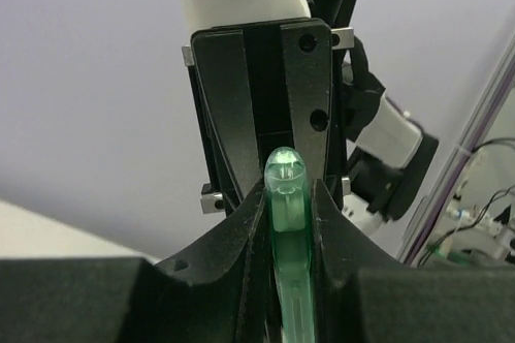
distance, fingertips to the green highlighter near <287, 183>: 27 millimetres
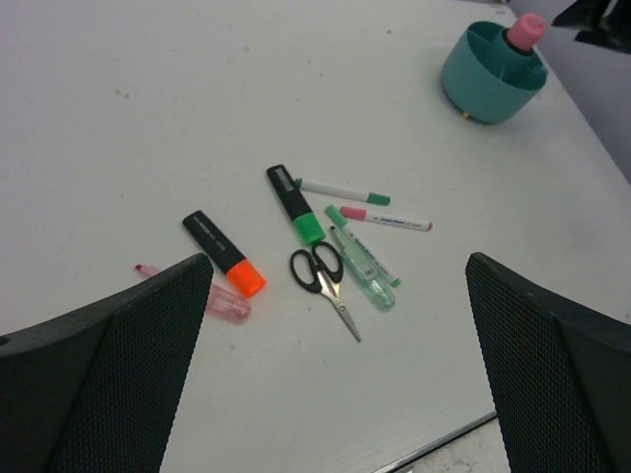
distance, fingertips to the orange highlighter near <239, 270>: 295 millimetres
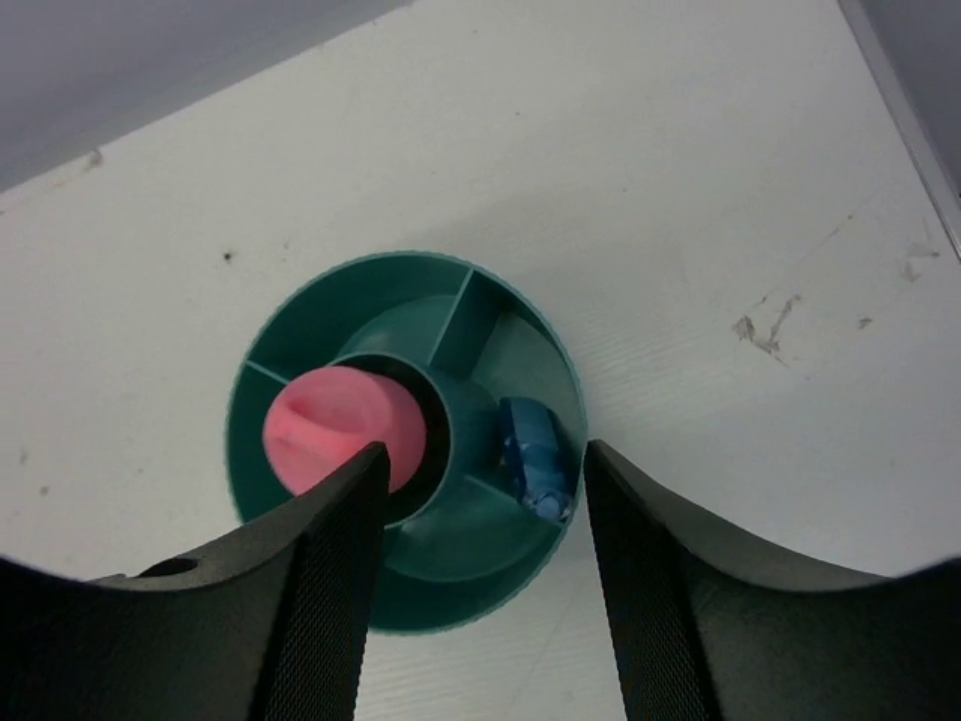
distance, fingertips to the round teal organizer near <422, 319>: 152 millimetres
